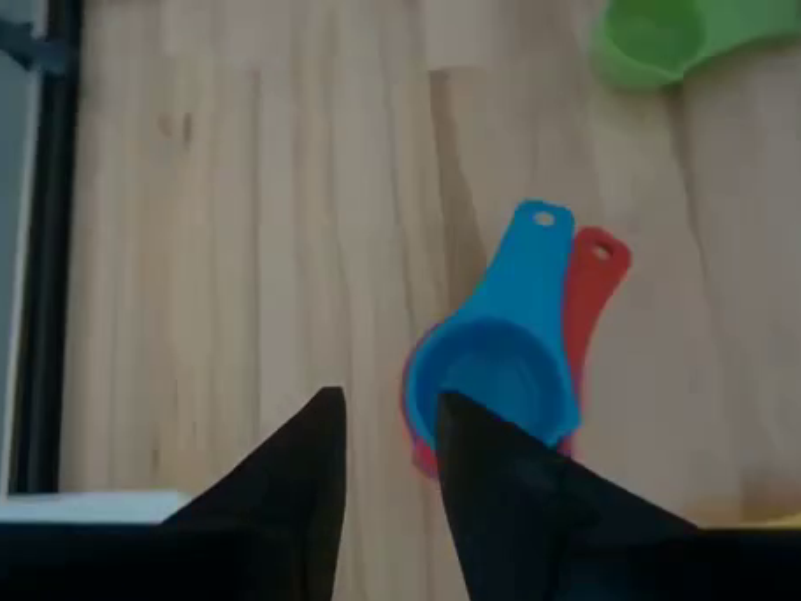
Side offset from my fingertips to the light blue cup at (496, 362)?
6.1 cm right.
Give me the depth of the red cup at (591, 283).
27.2 cm.
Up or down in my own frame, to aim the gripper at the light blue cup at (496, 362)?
Down.
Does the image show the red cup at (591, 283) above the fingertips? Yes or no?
Yes.
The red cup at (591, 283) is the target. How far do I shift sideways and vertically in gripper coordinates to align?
10.5 cm right, 2.1 cm down.
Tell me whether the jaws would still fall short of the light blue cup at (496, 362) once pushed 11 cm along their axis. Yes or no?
Yes.
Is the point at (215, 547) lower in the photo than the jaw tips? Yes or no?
Yes.
